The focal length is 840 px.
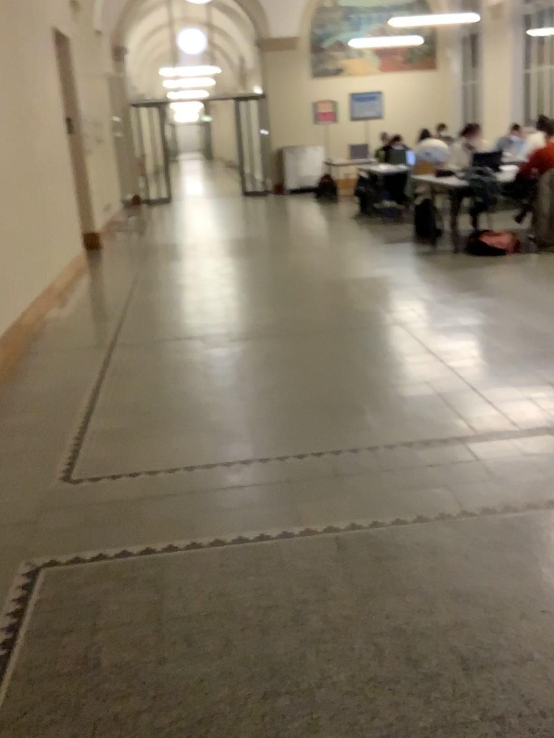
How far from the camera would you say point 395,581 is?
266 cm

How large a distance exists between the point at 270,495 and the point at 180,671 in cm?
113

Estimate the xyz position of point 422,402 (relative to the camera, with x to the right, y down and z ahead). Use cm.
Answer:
(75, 17, 431)

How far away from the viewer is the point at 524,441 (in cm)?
371

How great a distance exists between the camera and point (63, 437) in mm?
4143

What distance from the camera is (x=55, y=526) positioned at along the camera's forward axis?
3205mm

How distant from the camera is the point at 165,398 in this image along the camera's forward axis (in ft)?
15.1

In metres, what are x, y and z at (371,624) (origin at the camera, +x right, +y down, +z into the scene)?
(0.28, 0.74, 2.44)

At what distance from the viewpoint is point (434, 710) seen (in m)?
2.06

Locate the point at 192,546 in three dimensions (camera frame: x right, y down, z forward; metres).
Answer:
(-0.30, 0.63, 2.99)

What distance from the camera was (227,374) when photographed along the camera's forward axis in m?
4.95

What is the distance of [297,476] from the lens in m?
3.51

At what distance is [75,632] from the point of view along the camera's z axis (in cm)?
250

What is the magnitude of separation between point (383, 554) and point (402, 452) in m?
0.90
